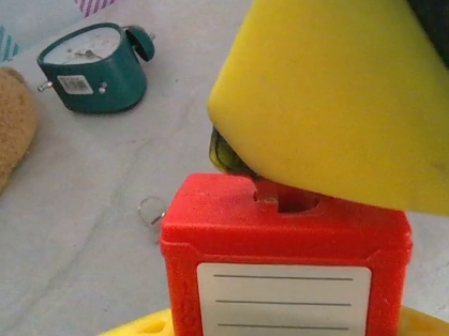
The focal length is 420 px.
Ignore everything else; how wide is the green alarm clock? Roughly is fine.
Roughly 88 mm
